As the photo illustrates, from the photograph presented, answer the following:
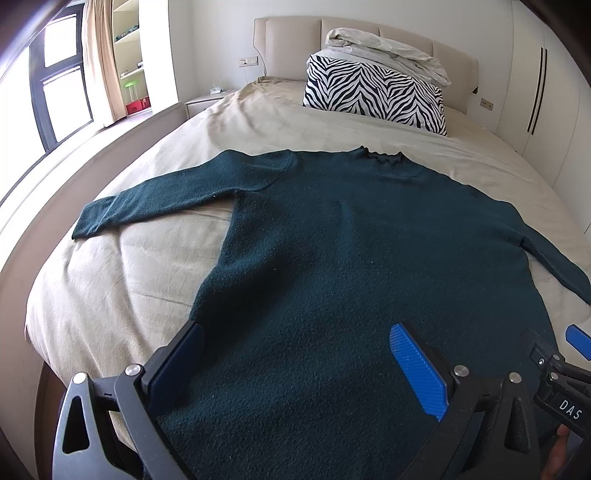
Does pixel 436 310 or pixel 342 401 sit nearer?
pixel 342 401

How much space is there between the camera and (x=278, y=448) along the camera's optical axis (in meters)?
0.118

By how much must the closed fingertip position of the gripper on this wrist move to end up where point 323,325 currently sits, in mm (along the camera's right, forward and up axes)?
(24, 57, -26)

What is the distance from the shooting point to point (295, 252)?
241 millimetres

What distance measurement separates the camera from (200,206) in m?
0.296

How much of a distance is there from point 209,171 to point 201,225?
0.137 metres

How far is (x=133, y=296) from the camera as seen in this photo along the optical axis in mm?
199

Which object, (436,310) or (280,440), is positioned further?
(436,310)

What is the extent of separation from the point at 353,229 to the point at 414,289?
0.335 feet

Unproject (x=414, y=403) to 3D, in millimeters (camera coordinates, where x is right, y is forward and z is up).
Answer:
(97, 137, -122)

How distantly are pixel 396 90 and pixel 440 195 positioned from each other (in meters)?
0.626

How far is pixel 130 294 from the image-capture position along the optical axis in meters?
0.201

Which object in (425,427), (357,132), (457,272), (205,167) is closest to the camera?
(425,427)

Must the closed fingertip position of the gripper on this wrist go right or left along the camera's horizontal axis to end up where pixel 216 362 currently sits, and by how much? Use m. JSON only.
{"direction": "left", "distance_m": 0.065}

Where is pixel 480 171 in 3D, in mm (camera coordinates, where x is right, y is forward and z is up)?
(515, 441, 231)

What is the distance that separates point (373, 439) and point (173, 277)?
242 mm

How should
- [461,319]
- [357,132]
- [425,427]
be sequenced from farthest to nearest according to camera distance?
[357,132] > [461,319] > [425,427]

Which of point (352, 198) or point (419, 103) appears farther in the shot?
point (419, 103)

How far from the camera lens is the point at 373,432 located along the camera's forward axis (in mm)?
125

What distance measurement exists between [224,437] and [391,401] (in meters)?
0.132

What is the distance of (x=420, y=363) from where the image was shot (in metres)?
0.076

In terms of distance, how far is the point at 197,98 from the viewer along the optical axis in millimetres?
1483

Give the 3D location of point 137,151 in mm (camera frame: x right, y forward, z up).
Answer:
(-1001, 1058, 650)

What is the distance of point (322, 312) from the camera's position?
196 millimetres

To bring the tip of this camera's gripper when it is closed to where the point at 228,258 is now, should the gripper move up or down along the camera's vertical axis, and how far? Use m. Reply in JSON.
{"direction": "up", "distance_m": 0.031}

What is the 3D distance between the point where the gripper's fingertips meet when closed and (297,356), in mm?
61

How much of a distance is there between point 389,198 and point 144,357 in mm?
366
